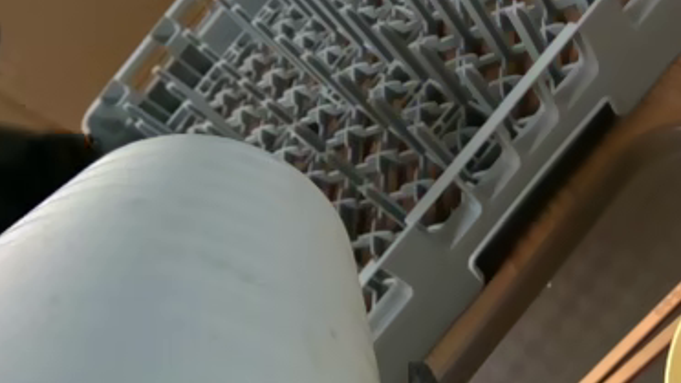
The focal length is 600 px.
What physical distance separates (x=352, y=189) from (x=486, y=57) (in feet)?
0.522

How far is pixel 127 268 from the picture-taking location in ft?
0.263

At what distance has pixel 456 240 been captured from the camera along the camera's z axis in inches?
15.22

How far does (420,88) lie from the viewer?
1.711 ft

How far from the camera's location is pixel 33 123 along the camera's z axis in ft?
2.809

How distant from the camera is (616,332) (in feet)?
1.147

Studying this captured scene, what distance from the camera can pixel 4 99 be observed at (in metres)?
0.822

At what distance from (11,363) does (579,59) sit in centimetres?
37.3

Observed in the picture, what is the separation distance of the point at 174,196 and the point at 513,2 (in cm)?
46.4

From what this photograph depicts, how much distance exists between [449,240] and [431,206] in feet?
0.118

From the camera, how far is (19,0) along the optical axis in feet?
2.525

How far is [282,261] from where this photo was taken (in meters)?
0.095

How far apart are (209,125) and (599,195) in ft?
1.425

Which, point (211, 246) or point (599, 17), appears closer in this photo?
point (211, 246)

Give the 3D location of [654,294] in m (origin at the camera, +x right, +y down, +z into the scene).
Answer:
(0.189, 0.062, 0.346)

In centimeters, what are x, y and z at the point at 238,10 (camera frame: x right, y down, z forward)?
(-12.1, -21.7, 72.2)

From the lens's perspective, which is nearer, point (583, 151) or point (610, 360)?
point (610, 360)

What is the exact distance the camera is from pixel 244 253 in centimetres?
9.1

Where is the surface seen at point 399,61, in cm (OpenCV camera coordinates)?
(5.4, -11.7, 53.6)

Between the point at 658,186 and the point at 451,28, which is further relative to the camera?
the point at 451,28

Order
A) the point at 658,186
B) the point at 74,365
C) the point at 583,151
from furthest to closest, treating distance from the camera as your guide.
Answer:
1. the point at 583,151
2. the point at 658,186
3. the point at 74,365

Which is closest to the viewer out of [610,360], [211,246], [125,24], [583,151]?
[211,246]

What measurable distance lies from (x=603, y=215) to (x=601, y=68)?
0.318ft
